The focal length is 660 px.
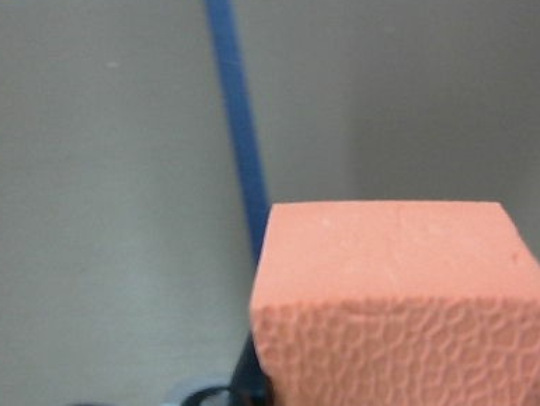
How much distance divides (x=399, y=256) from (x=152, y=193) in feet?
0.476

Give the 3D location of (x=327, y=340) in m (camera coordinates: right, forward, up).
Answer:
(0.011, 0.123, -0.026)

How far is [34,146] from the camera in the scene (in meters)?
0.265

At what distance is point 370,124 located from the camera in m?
0.242

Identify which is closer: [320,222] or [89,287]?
[320,222]

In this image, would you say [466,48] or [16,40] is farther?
[16,40]

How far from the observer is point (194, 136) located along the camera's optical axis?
0.835 ft

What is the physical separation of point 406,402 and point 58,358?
197 mm

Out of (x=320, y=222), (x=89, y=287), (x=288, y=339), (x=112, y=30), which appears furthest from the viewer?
(x=89, y=287)

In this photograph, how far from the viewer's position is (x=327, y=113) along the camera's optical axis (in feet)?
0.801

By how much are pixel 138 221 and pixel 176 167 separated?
0.027 metres

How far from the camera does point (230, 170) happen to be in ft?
0.837

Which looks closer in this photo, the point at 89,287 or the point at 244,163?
the point at 244,163

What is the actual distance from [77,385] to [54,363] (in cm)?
1.3

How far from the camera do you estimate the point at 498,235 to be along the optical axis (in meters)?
0.144

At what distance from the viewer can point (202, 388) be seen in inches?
4.77

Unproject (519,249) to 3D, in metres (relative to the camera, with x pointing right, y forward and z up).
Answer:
(0.054, 0.137, -0.010)

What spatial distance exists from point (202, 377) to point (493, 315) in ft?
0.584

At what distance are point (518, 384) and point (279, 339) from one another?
0.046 metres

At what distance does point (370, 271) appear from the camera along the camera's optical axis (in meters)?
0.130

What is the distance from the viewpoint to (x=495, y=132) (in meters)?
0.235

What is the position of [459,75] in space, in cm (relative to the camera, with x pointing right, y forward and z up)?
(6.9, 23.3, 4.7)

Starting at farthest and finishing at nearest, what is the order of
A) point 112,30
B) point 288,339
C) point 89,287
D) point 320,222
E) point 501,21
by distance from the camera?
point 89,287
point 112,30
point 501,21
point 320,222
point 288,339
